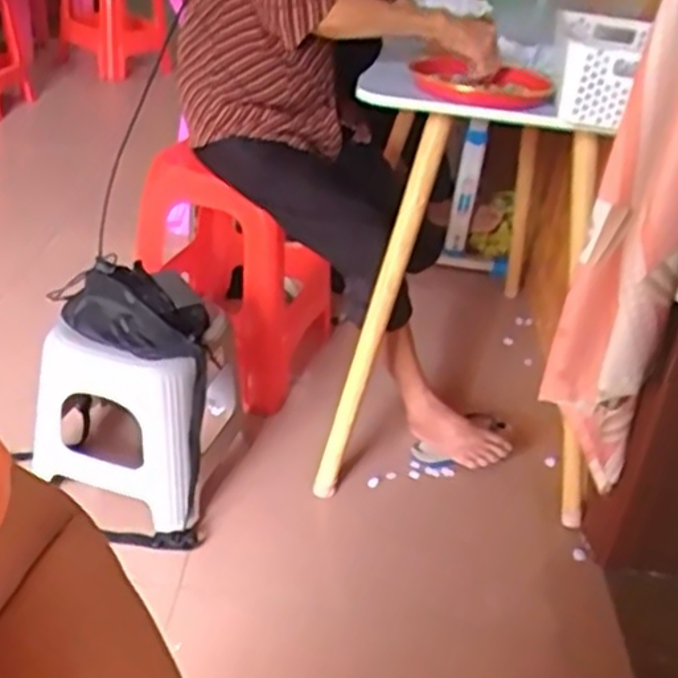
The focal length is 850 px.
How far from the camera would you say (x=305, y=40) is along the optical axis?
4.029ft

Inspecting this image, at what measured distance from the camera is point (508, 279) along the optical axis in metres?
2.63

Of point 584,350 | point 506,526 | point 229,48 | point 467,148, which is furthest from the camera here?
point 467,148

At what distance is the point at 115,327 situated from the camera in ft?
4.39

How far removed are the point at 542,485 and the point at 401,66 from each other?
836 millimetres

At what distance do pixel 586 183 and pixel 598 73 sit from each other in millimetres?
182

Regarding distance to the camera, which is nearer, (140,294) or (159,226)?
(140,294)

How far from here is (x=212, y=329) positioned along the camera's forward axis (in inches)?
56.48

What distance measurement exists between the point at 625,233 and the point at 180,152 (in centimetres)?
85.6

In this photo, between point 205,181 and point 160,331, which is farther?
point 205,181

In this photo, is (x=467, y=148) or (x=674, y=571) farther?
(x=467, y=148)

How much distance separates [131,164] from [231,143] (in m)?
0.32

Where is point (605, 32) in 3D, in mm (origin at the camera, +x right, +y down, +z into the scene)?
(445, -511, 1417)

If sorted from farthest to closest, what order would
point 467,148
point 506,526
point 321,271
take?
1. point 467,148
2. point 321,271
3. point 506,526

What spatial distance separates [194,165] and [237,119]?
15.9cm

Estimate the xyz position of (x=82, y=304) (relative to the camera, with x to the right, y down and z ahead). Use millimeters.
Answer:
(-407, -55, 1345)

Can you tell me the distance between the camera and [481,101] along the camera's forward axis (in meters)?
1.21

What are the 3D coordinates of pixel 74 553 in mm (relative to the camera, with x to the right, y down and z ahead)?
(-96, 77, 306)

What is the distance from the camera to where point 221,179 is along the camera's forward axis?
158.1cm

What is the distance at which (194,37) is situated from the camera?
4.801 feet

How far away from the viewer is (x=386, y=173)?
1729mm

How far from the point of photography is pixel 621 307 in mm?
1234

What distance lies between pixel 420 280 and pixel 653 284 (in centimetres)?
125.5
